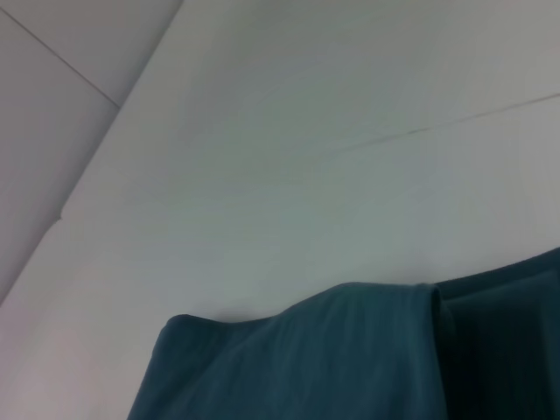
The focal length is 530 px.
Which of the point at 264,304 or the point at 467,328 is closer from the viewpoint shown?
the point at 467,328

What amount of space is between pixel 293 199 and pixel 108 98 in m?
0.585

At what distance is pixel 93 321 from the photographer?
53.1 centimetres

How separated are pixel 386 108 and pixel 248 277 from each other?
17.1 centimetres

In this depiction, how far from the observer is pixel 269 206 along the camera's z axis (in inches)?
17.55

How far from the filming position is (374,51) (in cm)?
47.8

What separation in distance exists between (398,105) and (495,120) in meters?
0.089

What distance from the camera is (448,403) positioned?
249 mm

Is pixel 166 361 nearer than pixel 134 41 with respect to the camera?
Yes

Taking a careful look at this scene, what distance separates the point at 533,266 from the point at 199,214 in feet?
1.073

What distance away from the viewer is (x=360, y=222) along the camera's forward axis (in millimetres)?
362

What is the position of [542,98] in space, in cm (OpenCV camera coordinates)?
(15.6, -6.9, 32.4)

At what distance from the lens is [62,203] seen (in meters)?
0.827

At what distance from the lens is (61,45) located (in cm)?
83.9

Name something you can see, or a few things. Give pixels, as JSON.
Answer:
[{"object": "shirt", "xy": [351, 359]}]

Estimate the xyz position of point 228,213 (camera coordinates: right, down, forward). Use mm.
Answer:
(-51, 1, 481)

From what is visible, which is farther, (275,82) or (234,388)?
(275,82)

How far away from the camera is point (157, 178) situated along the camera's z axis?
2.077ft
